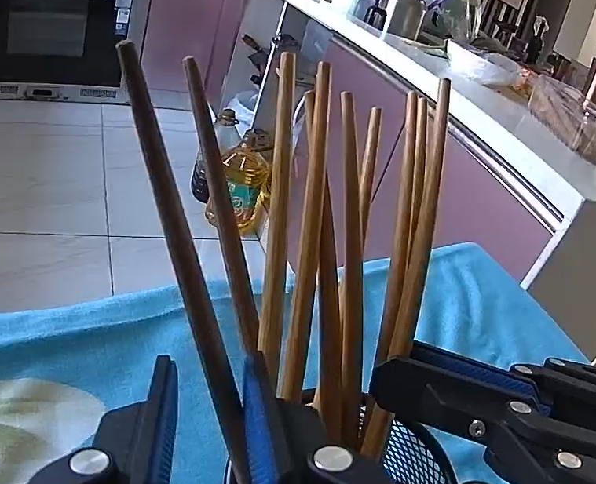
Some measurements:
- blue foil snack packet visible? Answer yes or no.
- no
- Estimate the distance between the camera and the built-in oven. Answer in centimetres. Round it. Answer in a sentence. Answer "None" if you can't see it.
- The picture puts the built-in oven at a depth of 179 centimeters.
